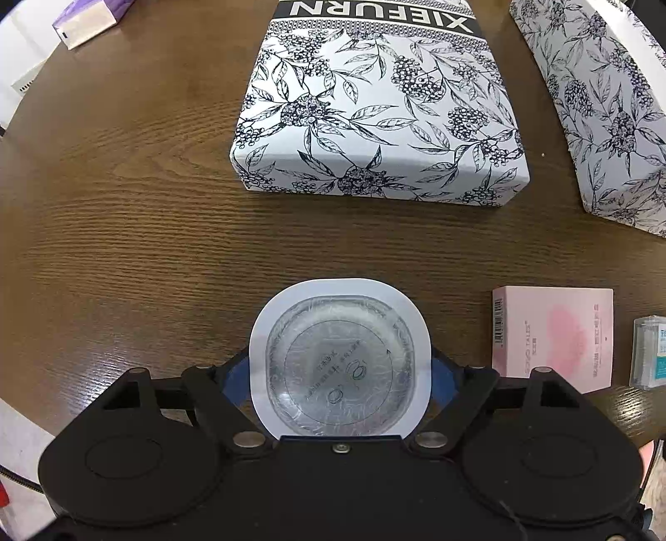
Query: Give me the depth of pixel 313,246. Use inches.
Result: 6.4 inches
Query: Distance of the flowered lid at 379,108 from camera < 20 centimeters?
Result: Yes
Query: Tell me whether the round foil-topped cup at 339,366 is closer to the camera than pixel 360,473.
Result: No
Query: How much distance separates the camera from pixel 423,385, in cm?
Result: 12.1 centimeters
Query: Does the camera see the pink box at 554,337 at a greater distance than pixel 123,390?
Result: Yes
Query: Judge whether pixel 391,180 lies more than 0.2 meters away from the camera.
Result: No
